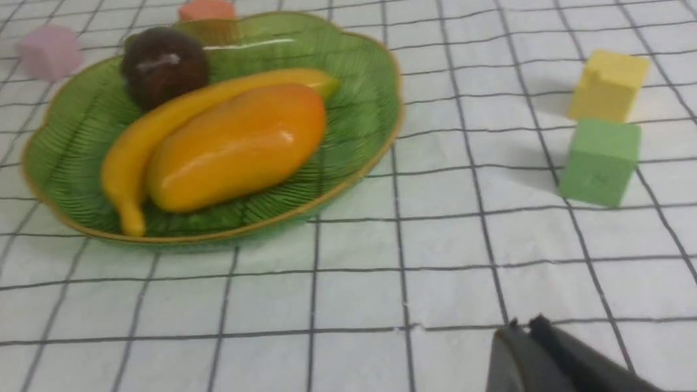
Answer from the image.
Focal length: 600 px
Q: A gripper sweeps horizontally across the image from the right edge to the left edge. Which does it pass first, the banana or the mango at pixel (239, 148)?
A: the mango
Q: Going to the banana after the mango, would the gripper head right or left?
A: left
